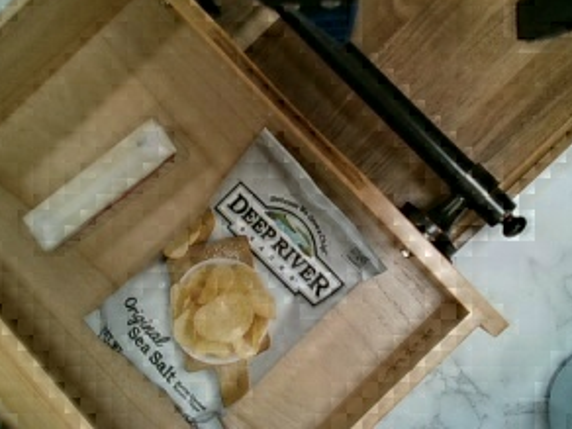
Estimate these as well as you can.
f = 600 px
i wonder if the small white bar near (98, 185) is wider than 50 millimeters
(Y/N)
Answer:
N
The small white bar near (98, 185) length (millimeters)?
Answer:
approx. 121 millimeters
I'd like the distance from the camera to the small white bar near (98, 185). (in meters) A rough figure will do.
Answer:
approx. 0.43 meters
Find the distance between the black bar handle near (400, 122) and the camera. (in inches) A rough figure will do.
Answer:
approx. 15 inches
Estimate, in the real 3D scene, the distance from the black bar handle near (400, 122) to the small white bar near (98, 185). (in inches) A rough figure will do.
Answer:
approx. 9 inches
